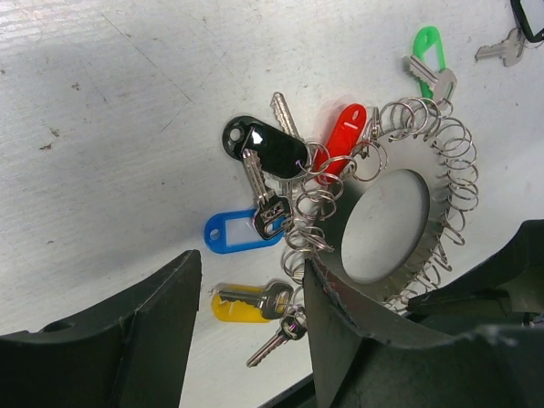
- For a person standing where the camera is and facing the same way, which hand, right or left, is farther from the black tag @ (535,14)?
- left
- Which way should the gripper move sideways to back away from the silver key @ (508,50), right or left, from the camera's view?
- left
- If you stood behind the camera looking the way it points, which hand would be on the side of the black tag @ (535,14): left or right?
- right
